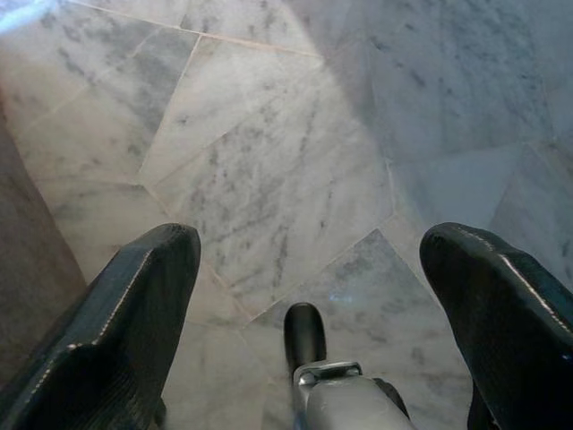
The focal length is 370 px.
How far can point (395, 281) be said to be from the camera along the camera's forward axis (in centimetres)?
66.2

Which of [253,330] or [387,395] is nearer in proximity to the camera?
[387,395]

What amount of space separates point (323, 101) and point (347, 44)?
0.126 meters

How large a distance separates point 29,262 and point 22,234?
5.2 cm

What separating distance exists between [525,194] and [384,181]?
26.0 cm

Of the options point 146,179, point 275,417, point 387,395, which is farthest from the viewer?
point 146,179

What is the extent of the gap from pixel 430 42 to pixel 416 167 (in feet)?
0.822

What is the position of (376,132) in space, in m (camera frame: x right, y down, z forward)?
(0.166, -0.160, 0.690)

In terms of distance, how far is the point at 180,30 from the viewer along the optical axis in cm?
72.2

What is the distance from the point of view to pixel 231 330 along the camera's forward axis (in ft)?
2.175

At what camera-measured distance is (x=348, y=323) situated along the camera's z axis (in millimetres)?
658

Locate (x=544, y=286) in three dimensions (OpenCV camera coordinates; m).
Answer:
(0.046, 0.013, 0.066)

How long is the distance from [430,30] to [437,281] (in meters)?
0.758

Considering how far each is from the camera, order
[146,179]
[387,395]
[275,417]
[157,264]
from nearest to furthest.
[157,264], [387,395], [275,417], [146,179]

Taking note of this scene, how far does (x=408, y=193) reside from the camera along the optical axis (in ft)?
2.220

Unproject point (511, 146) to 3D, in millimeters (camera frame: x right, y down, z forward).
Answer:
(419, -132, 681)

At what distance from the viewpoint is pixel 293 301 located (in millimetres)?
664

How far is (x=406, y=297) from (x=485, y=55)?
489 millimetres

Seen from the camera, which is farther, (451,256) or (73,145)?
(73,145)

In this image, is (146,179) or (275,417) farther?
(146,179)

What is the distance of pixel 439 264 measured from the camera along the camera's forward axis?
0.318 ft

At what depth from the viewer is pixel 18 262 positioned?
466mm

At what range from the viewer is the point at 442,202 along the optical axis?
2.208ft
